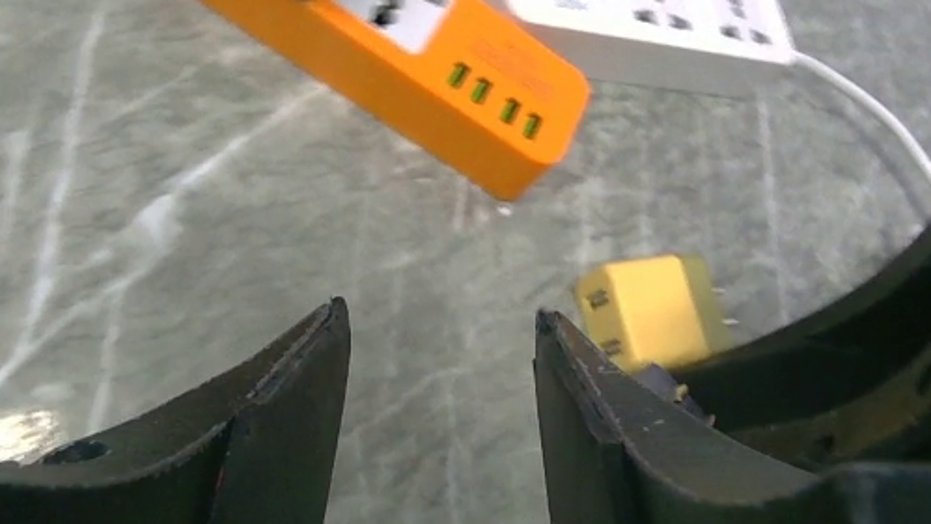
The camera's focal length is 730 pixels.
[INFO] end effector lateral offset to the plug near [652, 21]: right by 80 mm
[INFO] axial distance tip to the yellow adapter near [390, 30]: 127 mm
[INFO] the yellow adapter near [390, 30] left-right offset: left by 22 mm
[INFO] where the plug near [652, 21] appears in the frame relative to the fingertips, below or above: above
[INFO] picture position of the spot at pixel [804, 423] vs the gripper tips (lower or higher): lower
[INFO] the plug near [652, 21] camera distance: 308 mm
